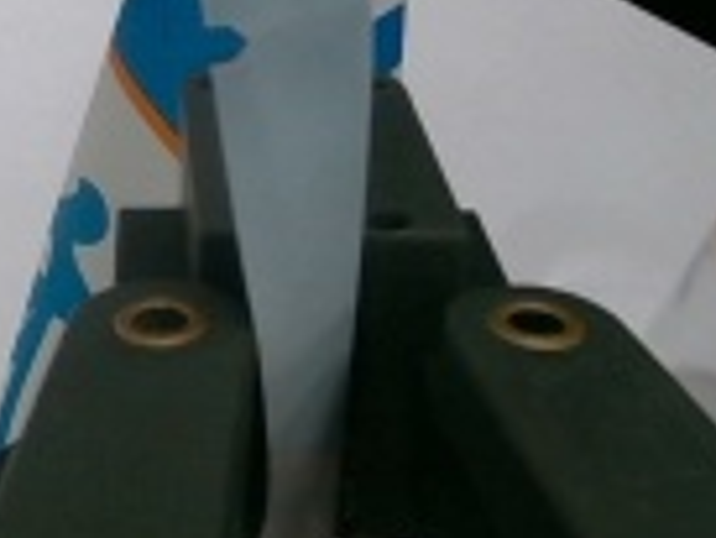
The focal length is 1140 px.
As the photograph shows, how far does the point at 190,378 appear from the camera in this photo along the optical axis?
2.88 inches

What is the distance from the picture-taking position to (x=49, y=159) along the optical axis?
1.206 ft

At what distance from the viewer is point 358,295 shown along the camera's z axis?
0.288 ft

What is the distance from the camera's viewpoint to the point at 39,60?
40.4cm

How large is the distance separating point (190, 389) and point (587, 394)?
0.98 inches

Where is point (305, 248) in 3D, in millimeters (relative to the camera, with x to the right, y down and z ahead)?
(-4, -2, 84)

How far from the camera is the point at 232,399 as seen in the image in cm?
7.2

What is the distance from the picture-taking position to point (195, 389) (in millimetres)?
72

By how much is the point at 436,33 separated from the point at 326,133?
42.2cm

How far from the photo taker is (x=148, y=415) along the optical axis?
0.227 ft

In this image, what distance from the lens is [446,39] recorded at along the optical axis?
1.606 ft

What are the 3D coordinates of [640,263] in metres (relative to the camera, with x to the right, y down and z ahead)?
(0.097, -0.003, 0.416)

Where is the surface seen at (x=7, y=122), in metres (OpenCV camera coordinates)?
(-0.120, -0.050, 0.375)

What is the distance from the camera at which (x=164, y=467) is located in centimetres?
6.5
